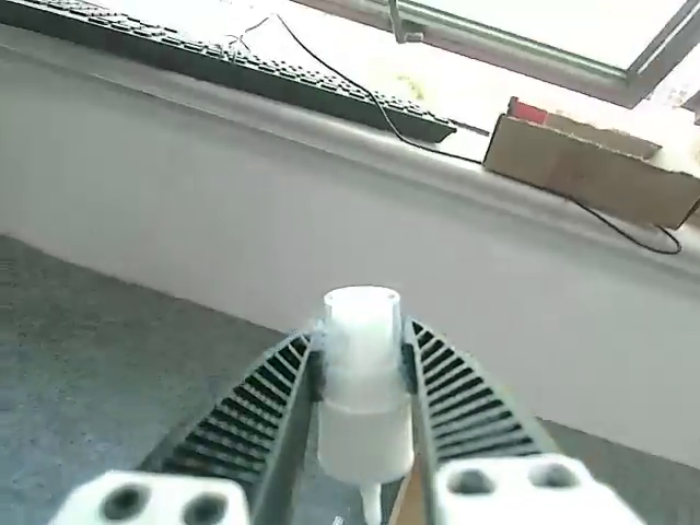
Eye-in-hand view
The distance from the camera to the spot at (x=469, y=397) is 9.8 centimeters.
The estimated depth of the spot at (x=161, y=415) from the camera is 45.0 centimeters.
In camera coordinates, the spot at (x=534, y=174) has a depth of 45.7 centimeters.
Comparing the spot at (x=687, y=503) and the spot at (x=527, y=434), the smaller distance from the camera belongs to the spot at (x=527, y=434).
The straight-line distance between the spot at (x=534, y=174) and the spot at (x=131, y=323) is 43.9 centimeters.
The picture puts the spot at (x=131, y=323) at a depth of 53.7 centimeters.
Looking through the camera, the spot at (x=535, y=339) is about 56.2 centimeters away.
